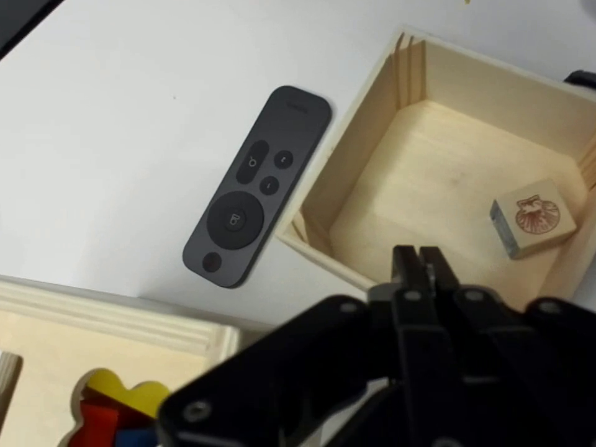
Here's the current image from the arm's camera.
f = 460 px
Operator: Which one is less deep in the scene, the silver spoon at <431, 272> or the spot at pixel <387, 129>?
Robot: The silver spoon at <431, 272>.
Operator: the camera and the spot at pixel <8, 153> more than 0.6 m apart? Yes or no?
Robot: No.
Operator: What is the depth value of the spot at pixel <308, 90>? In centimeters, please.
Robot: Roughly 31.2 cm.
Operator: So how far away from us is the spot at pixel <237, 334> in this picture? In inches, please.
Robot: Roughly 5.3 in.
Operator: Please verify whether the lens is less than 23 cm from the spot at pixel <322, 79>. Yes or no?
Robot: No.
